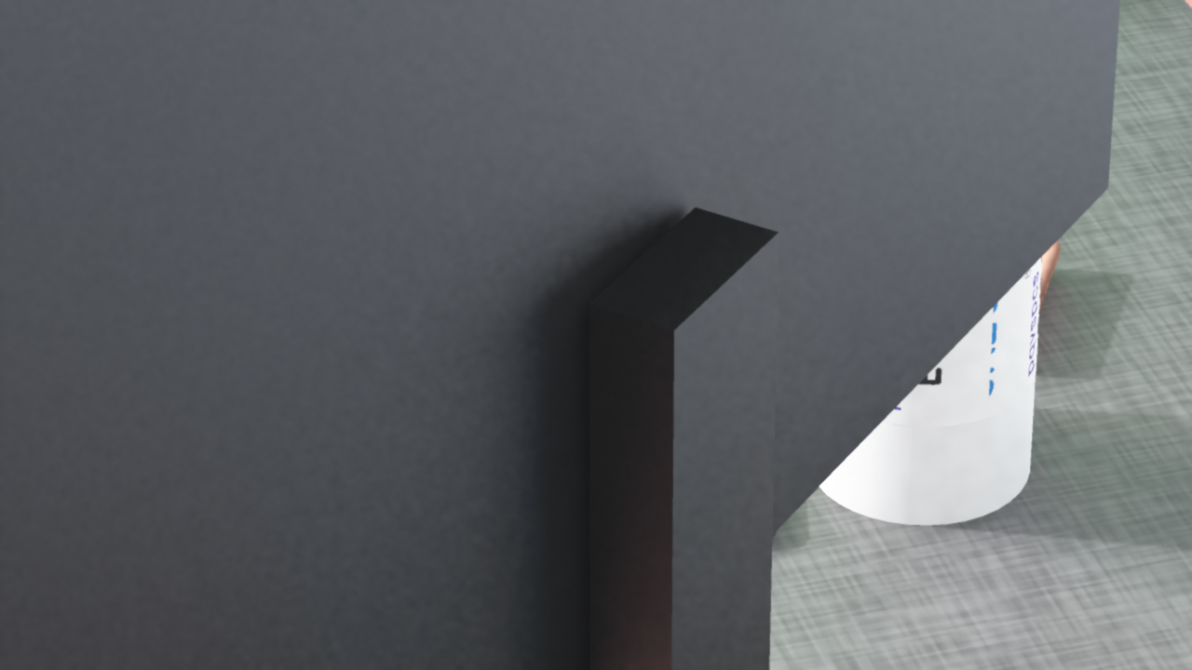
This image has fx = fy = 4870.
Need depth of the spot at (x=700, y=24) from the camera.
125 cm or so.

camera distance: the spot at (x=23, y=437) less than the spot at (x=1022, y=365)?
Yes

Can you tell how far the spot at (x=1022, y=127) is from the camera?
Maybe 147 cm.

